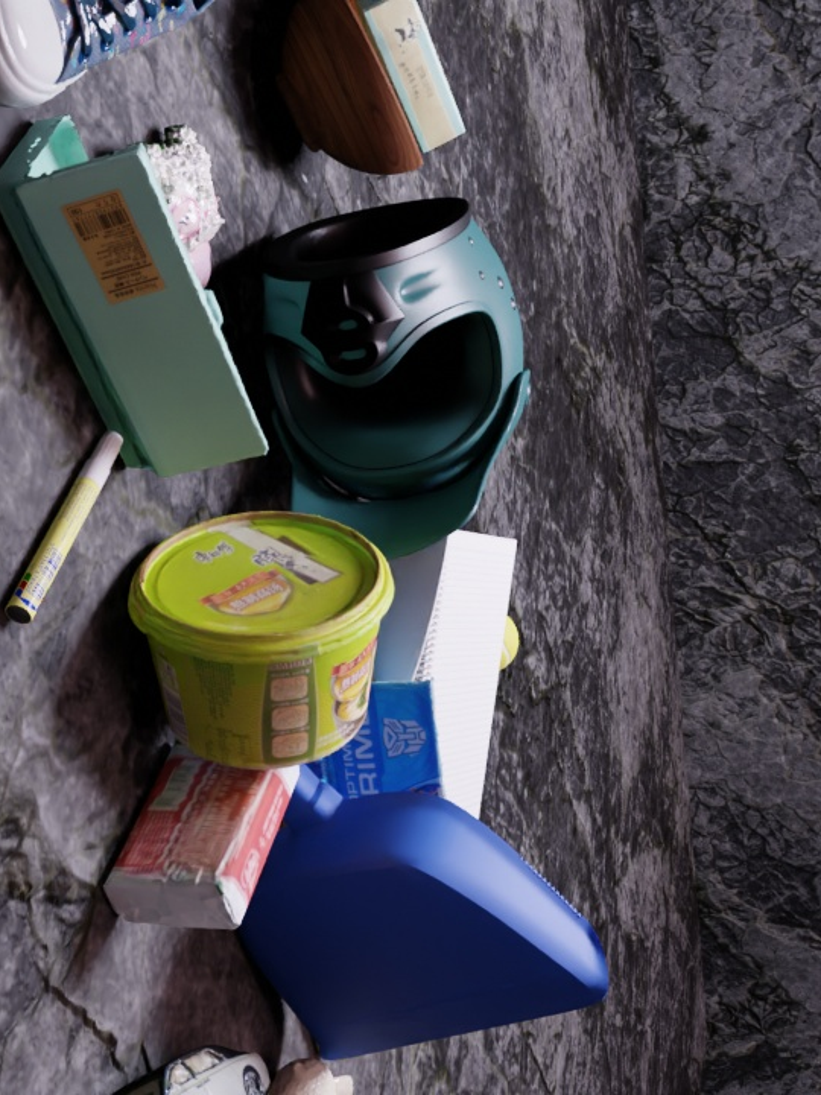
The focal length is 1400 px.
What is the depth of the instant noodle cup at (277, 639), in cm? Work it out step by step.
Edges: (129, 599), (393, 599)
Actual size: about 14.9 cm
Size in pixels = 393 - 129 = 264 px
Depth = focal length * actual size / size in pixels = 1400 * 14.9 / 264 = 79.0 cm
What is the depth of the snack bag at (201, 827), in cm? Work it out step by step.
Edges: (112, 907), (299, 767)
Actual size: about 13.0 cm
Size in pixels = sqrt((299 - 112)^2 + (907 - 767)^2) = 234 px
Depth = focal length * actual size / size in pixels = 1400 * 13.0 / 234 = 77.8 cm
